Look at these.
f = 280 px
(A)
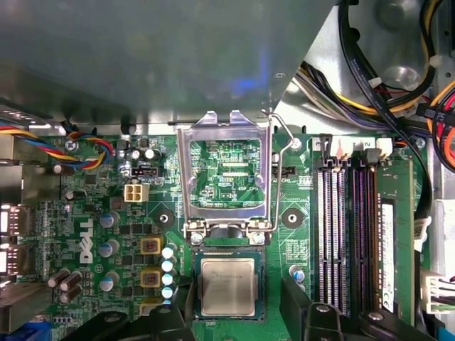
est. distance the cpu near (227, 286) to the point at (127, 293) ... 5.9 cm
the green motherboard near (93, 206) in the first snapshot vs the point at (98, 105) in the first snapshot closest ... The point at (98, 105) in the first snapshot
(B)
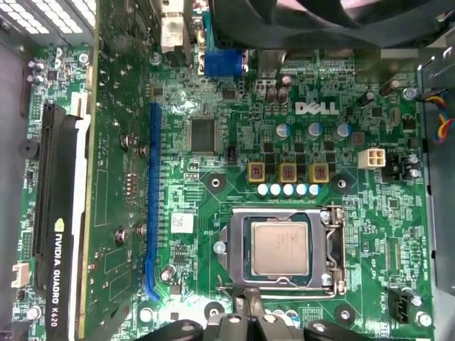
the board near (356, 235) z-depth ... 16.4 cm
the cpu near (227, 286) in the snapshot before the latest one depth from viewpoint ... 15.7 cm
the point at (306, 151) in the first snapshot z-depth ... 16.6 cm
